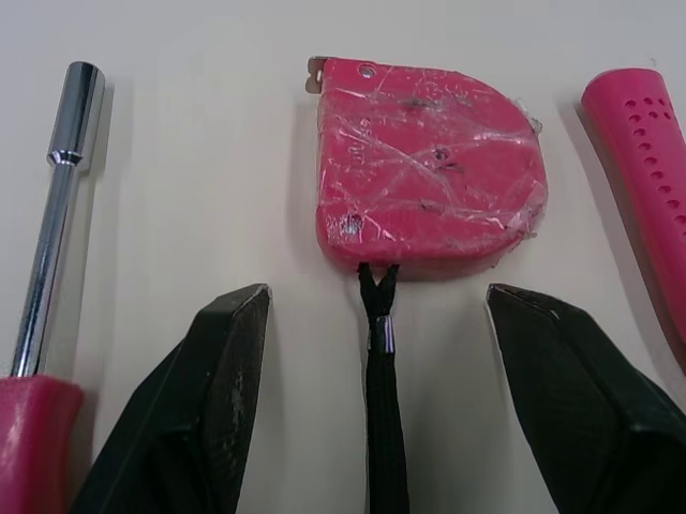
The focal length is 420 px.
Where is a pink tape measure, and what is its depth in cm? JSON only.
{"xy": [430, 161], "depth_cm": 10.5}
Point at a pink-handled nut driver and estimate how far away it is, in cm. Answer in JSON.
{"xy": [51, 213], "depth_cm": 10.2}
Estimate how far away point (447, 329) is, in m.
0.10
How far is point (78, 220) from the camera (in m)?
0.11
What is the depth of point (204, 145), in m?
0.12
